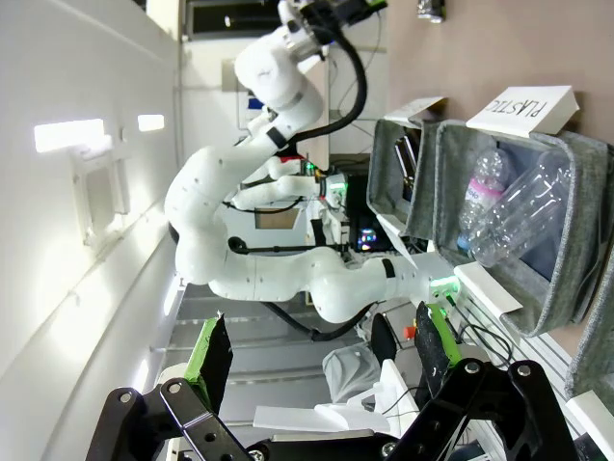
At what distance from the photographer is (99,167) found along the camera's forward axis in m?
2.63

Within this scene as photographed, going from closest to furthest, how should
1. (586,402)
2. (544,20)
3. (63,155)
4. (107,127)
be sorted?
(586,402) < (544,20) < (63,155) < (107,127)

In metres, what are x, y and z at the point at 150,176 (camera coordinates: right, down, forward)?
(-1.865, -0.656, 3.897)

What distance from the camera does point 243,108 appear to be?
17.457 ft

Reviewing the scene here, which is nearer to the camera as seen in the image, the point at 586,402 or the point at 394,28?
the point at 586,402

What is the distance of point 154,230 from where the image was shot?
393.9 centimetres

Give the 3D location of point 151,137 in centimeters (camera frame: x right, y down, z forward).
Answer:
(-191.4, -115.5, 396.2)

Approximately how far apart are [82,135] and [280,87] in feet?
8.05

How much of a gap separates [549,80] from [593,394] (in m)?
0.38

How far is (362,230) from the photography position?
6.771 feet

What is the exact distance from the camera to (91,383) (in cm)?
208.6

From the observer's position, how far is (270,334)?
14.210 ft

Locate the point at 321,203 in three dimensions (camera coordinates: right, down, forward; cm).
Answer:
(8.8, -16.2, 214.2)

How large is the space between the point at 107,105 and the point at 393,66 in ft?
9.54

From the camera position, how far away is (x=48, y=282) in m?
1.79

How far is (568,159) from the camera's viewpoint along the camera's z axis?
0.34m

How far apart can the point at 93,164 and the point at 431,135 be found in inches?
110.81

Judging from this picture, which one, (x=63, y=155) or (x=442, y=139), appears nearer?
(x=442, y=139)

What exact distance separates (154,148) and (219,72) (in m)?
1.86

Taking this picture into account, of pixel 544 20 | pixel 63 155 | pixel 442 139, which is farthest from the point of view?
pixel 63 155

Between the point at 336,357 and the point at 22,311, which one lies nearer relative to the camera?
the point at 22,311

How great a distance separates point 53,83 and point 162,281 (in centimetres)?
278.7

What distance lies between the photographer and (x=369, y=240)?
2098mm
